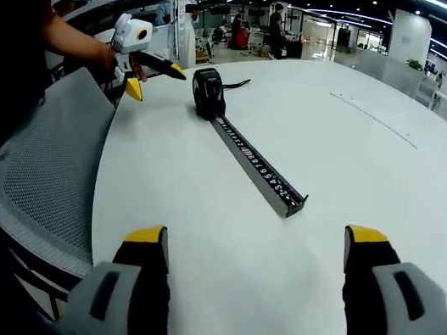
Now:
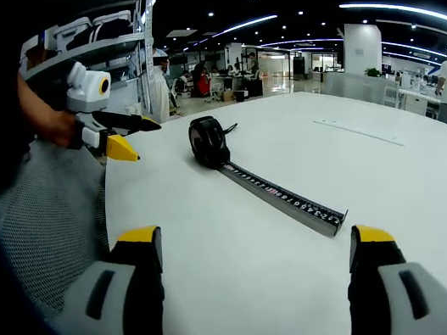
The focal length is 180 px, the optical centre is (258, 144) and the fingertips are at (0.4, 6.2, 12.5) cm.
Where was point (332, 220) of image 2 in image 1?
[289, 200]
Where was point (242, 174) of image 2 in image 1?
[228, 129]
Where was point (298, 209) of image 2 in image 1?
[262, 178]
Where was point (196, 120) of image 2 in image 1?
[198, 71]
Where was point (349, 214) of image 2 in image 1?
[316, 200]
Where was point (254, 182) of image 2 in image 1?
[235, 140]
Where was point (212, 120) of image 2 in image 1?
[213, 72]
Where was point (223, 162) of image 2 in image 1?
[217, 114]
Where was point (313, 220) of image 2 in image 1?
[272, 194]
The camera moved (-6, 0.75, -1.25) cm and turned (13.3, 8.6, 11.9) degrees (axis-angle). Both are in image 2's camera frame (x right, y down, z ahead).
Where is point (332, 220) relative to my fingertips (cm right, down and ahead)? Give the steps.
Same point in image 1: (289, 200)
Lens distortion: too large to triangulate
Depth ≈ 17.2 cm
Right of the camera ≈ 8.2 cm
Down from the camera ≈ 8.3 cm
Offset = (right, down, depth) - fingertips = (8.2, 8.3, 17.2) - (0.4, 6.2, 12.5) = (7.8, 2.1, 4.7) cm
Is that point where the fingertips would close? no
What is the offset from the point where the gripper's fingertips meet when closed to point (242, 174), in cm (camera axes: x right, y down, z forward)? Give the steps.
Same point in image 1: (228, 129)
Lens distortion: small
With the camera's turn undone = (228, 129) rotated by (-13.3, -8.6, -11.9) degrees = (201, 181)
Parallax in x = 201 - 242 = -41 px
Pixels from centre = 201 - 258 = -57 px
Depth = (focal length * move right - pixels from centre * move ahead) / parallax = (180 * (-6) - (-57) * (-1.25)) / (-41) = (-1080 - 71.25) / (-41) = -1151.25 / (-41) = 28.1 cm
Right of the camera = (x - centre x) * depth / focal length = (242 - 258) * 28.1 / 180 = -2.5 cm
Down from the camera = (y - centre y) * depth / focal length = (174 - 144) * 28.1 / 180 = 4.7 cm
Offset = (right, down, depth) - fingertips = (-2.5, 4.7, 28.1) - (0.4, 6.2, 12.5) = (-2.9, -1.5, 15.6) cm
Is that point where the fingertips would close? no
